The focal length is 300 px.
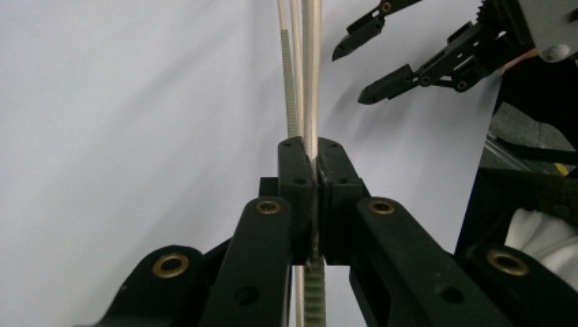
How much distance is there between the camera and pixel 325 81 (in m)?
0.270

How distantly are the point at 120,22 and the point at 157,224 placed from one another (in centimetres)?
16.9

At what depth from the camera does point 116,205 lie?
7.06 inches

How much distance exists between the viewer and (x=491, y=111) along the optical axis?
32.2cm

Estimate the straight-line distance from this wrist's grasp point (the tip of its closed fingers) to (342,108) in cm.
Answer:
16.7

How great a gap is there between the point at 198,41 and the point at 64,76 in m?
0.101

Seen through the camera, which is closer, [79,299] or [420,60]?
[79,299]

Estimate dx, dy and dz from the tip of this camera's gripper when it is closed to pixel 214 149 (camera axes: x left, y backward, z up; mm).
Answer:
(58, -105, 6)

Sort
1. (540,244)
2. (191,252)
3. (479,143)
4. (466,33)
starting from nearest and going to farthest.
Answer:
(191,252) → (466,33) → (479,143) → (540,244)

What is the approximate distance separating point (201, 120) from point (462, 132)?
251 millimetres

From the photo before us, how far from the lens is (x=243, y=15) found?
0.902 feet

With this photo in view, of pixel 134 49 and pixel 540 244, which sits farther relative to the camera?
pixel 540 244

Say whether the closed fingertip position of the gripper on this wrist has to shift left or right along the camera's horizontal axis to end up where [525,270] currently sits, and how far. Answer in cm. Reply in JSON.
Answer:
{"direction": "right", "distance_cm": 4.3}

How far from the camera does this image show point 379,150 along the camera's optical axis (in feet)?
0.838

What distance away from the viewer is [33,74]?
0.656 ft

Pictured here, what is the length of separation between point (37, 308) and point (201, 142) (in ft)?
0.416

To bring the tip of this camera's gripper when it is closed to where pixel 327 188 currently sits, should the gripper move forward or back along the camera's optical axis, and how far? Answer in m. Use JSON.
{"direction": "back", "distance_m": 0.023}

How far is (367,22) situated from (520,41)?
89 millimetres

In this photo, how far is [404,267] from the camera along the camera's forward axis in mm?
57

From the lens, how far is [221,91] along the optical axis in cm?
23.5

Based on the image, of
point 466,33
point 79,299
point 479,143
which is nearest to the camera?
point 79,299

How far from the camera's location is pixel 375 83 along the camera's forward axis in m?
0.225

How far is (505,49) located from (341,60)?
138mm

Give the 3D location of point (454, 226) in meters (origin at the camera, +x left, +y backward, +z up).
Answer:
(-0.138, -0.246, -0.053)

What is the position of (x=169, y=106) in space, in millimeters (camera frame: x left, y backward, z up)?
(88, -217, 42)

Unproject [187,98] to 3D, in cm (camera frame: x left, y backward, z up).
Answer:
(7.7, -22.3, 4.9)

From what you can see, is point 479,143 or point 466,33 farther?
point 479,143
